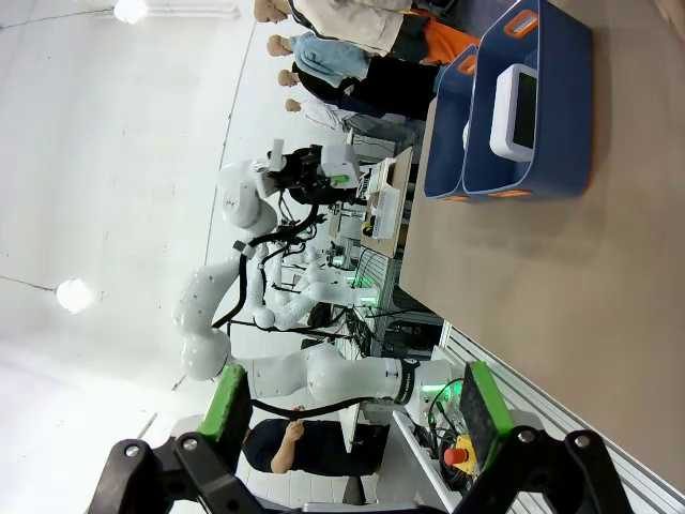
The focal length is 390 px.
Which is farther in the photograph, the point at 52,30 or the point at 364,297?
the point at 52,30

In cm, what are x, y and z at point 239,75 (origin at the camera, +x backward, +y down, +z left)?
(-396.8, -217.4, 119.8)

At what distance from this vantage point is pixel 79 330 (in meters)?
3.836

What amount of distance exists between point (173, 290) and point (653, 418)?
4.394 m

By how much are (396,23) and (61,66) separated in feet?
14.198

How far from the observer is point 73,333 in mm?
3818

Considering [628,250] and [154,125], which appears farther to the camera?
[154,125]

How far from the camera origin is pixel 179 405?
3324 millimetres

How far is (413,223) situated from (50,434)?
10.474 feet

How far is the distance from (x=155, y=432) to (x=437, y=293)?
2988 mm

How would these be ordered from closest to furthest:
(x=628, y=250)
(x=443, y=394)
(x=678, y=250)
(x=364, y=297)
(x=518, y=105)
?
(x=678, y=250)
(x=628, y=250)
(x=518, y=105)
(x=443, y=394)
(x=364, y=297)

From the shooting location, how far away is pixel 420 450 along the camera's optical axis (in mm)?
1010

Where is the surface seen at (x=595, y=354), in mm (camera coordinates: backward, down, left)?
(-345, 97, -270)

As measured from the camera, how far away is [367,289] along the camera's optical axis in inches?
88.43

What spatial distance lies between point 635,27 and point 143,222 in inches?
175.08

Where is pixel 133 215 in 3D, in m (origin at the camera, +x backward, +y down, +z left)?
(-3.876, -0.549, 2.359)

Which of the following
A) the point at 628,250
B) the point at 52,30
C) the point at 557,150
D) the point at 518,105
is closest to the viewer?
the point at 628,250

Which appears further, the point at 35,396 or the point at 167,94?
the point at 167,94

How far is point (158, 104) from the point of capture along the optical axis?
3802 millimetres

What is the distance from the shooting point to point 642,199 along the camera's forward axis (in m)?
0.304

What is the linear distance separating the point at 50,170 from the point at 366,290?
4.058 m

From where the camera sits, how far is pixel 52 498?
167.5cm

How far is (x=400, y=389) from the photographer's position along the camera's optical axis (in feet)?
3.308
